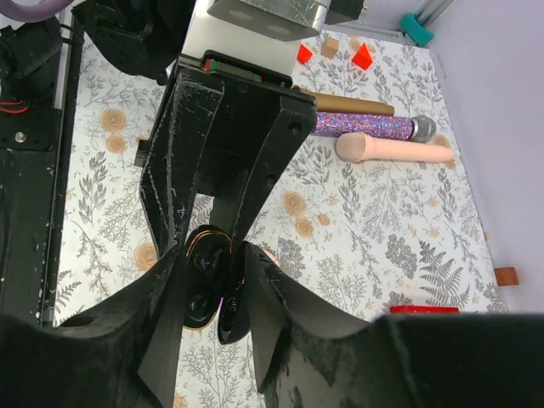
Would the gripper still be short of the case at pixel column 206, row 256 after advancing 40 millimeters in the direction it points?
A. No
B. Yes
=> A. No
